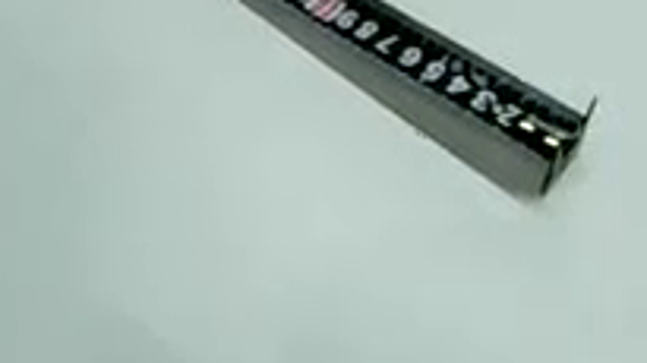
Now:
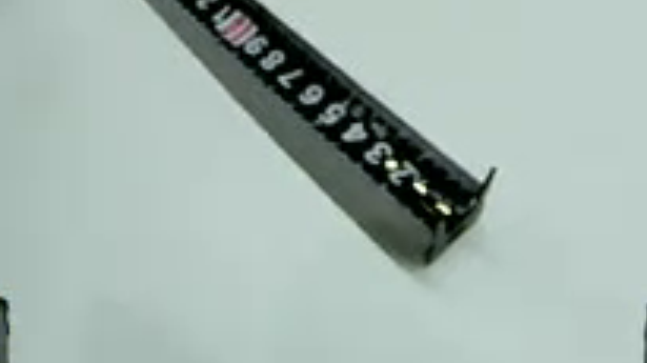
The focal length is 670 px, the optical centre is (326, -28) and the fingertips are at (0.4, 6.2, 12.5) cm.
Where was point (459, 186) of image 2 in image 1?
[563, 119]
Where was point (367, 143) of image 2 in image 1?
[471, 93]
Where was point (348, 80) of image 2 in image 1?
[444, 39]
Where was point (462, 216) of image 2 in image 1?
[570, 145]
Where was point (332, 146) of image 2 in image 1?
[441, 99]
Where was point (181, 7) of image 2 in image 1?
out of view
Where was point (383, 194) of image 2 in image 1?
[495, 134]
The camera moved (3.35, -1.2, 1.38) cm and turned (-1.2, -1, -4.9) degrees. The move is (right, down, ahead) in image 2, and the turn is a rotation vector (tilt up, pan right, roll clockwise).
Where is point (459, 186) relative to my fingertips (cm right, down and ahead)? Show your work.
In image 1: (563, 119)
Lens distortion: too large to triangulate
Depth by eye ~ 17.5 cm
Right of the camera ~ 3.6 cm
Down from the camera ~ 5.9 cm
Offset = (right, down, depth) - fingertips = (3.6, 5.9, 17.5) - (0.4, 6.2, 12.5) = (3.2, -0.3, 5.0) cm
Between the fingers? no
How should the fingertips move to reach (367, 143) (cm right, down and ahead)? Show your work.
In image 1: (471, 93)
Lens distortion: small
Corrected for the turn = (471, 93) rotated by (1.2, 1, 4.9) degrees = (472, 91)
Disparity in x = 472 - 367 = 105 px
Pixels from centre = 472 - 326 = 146 px
Depth = (focal length * move right - pixels from centre * move ahead) / disparity = (670 * 3.35 - 146 * 1.38) / 105 = (2244.5 - 201.48) / 105 = 2043.02 / 105 = 19.5 cm
Right of the camera = (x - centre x) * depth / focal length = (367 - 326) * 19.5 / 670 = 1.2 cm
Down from the camera = (y - centre y) * depth / focal length = (143 - (-28)) * 19.5 / 670 = 5.0 cm
Offset = (right, down, depth) - fingertips = (1.2, 5.0, 19.5) - (0.4, 6.2, 12.5) = (0.8, -1.2, 7.0) cm
Between the fingers? no
